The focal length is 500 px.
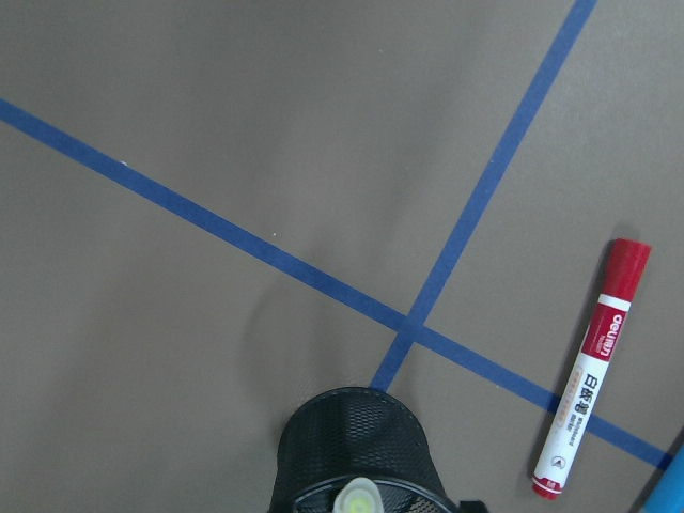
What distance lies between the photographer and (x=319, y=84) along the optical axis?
0.253m

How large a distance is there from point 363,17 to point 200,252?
0.147 m

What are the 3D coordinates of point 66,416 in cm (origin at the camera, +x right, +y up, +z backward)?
(-14.9, -8.5, -26.7)

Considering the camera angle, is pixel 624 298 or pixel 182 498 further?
pixel 182 498

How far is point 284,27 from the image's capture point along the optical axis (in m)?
0.250

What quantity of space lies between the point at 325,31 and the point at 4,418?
0.267m

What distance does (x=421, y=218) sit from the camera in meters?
0.260

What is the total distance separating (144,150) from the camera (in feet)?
0.836

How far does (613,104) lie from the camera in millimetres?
256

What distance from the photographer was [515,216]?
26.1cm

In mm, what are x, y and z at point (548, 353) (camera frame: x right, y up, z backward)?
(112, -51, -268)

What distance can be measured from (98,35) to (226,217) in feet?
0.363

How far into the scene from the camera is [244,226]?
259 millimetres

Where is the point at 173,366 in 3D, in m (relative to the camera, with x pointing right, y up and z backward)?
(-0.090, -0.058, -0.266)

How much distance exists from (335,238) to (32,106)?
16.9cm

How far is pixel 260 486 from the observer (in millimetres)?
272

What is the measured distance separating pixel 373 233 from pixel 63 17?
191mm

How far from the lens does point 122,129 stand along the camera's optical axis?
0.254 meters

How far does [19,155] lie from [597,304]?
309mm
